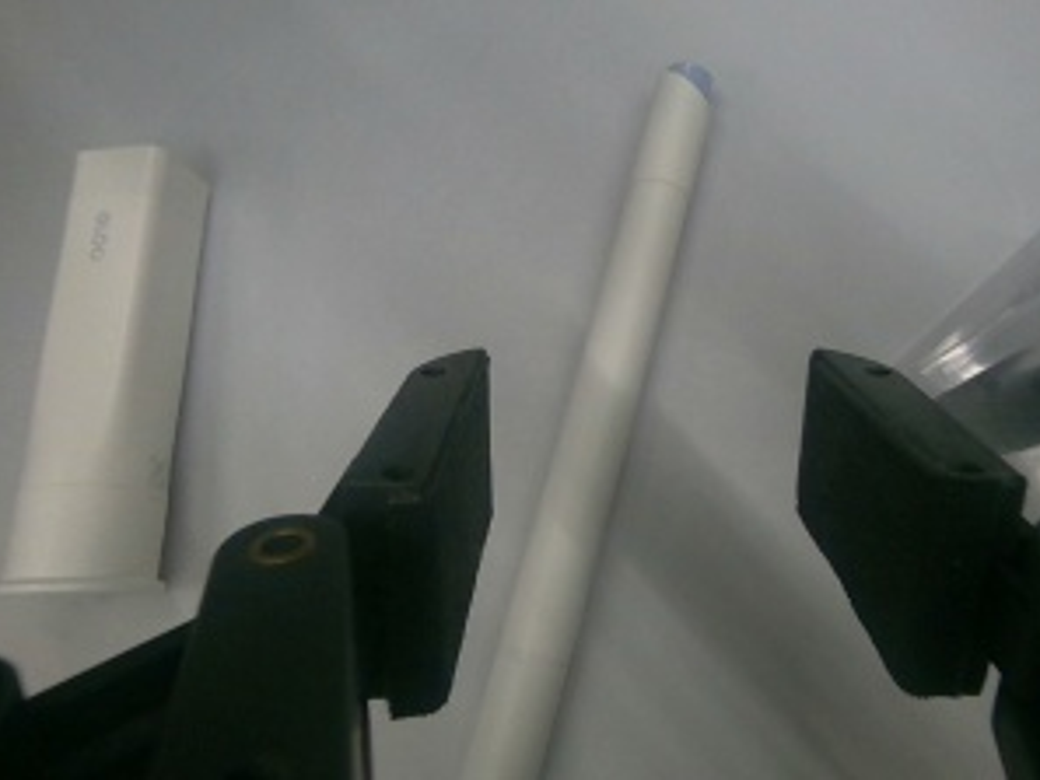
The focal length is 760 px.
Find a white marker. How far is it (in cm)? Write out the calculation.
Pixel: (534, 659)
Endpoints: (564, 418), (628, 435)
Apparent size = sqrt((628 - 564)^2 + (435 - 418)^2) = 66 px
True size ≈ 1.2 cm
Depth = focal length * true size / apparent size = 760 * 1.2 / 66 = 13.8 cm
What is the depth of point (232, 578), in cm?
6.3
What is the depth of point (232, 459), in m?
0.156
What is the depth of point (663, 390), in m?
0.150
